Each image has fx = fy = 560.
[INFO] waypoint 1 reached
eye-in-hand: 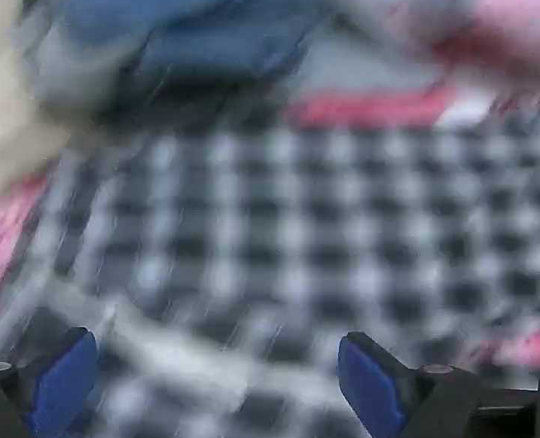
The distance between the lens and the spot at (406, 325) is 46 cm.
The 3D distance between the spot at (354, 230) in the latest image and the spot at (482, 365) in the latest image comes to 17 cm.
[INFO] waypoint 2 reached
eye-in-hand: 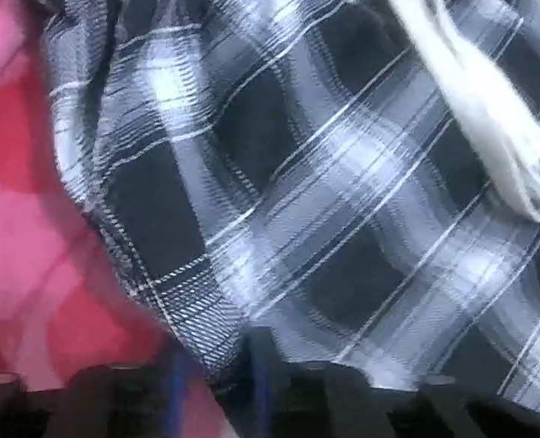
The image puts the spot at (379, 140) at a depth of 18 cm.
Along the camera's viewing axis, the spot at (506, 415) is 8 cm out.
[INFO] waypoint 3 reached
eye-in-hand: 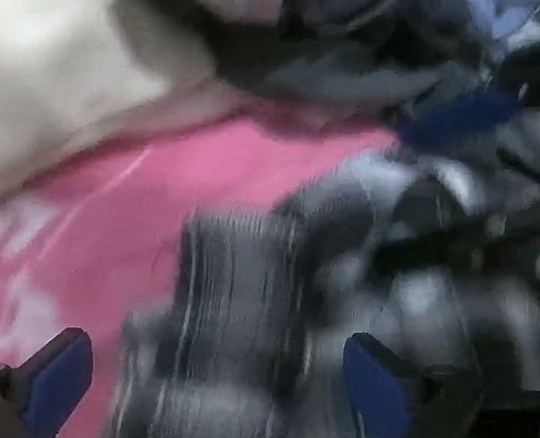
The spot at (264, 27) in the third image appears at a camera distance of 26 cm.
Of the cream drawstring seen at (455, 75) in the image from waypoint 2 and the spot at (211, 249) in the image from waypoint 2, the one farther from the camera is the cream drawstring seen at (455, 75) in the image from waypoint 2.
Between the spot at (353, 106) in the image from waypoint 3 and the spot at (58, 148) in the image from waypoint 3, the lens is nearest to the spot at (58, 148) in the image from waypoint 3.
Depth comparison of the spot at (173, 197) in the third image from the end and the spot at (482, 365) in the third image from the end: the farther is the spot at (173, 197) in the third image from the end.
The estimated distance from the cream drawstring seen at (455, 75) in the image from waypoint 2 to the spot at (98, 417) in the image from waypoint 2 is 17 cm.
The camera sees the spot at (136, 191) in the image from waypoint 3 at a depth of 24 cm.
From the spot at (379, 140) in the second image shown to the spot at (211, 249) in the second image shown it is 7 cm.
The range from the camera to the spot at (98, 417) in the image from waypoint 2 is 8 cm.
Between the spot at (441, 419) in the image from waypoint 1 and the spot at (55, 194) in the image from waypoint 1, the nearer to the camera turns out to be the spot at (441, 419) in the image from waypoint 1.
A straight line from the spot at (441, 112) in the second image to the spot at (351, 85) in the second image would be 4 cm long.
